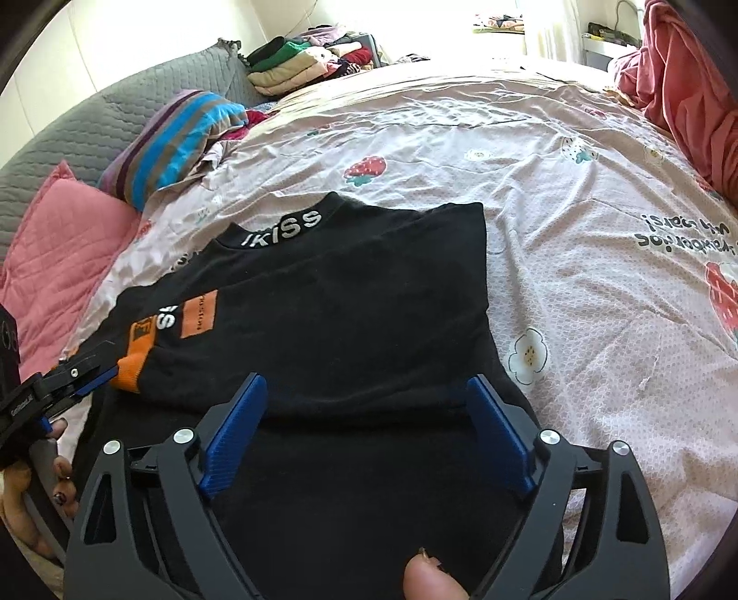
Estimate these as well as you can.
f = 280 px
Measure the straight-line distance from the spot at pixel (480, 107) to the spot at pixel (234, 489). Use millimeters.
approximately 606 millimeters
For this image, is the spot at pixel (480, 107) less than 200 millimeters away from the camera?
no
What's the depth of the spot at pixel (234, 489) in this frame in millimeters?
approximately 126 millimeters
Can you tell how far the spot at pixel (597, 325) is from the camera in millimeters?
approximately 137 millimeters
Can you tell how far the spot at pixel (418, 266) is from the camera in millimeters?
approximately 195 millimeters
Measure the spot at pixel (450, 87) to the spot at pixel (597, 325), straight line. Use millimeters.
approximately 600 millimeters
